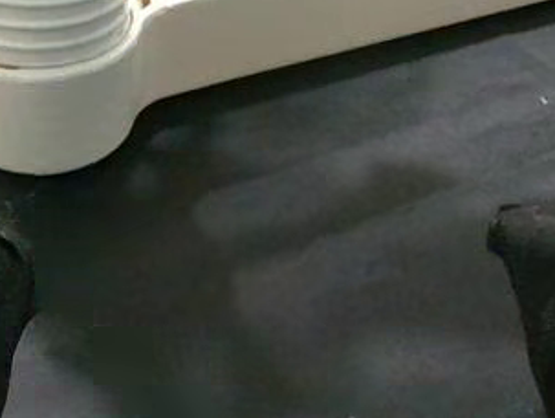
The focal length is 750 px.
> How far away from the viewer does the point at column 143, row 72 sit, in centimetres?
19.5 cm
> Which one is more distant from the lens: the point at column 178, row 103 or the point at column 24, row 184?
the point at column 178, row 103
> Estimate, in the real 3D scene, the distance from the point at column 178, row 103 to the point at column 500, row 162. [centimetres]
9.6 cm
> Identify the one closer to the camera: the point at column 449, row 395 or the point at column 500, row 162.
the point at column 449, row 395
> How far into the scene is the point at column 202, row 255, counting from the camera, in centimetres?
18.2 cm
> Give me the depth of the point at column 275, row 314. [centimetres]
17.4 cm
